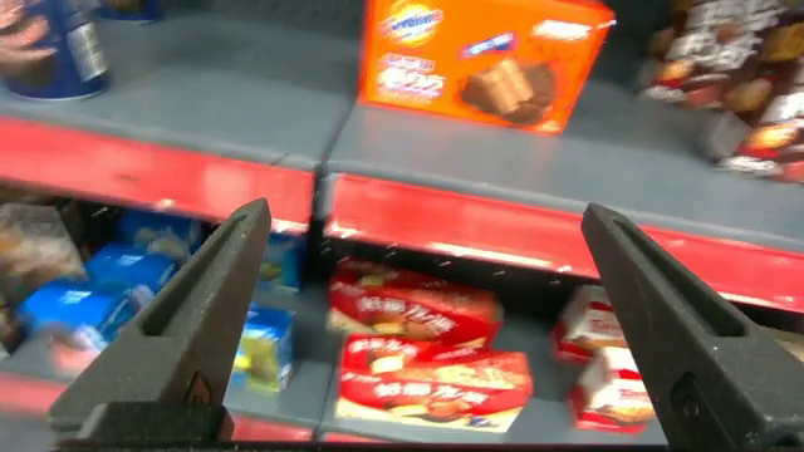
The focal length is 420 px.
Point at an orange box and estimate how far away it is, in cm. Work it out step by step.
Position in the image: (484, 63)
Endpoints: (364, 45), (590, 69)
Size in the image = sqrt((590 - 364)^2 + (69 - 45)^2) = 227 px
Physical size: about 18.2 cm
Depth = focal length * physical size / size in the image = 420 * 18.2 / 227 = 33.7 cm
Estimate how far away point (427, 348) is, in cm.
53.4
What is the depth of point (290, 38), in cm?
46.9
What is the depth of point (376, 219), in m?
0.284
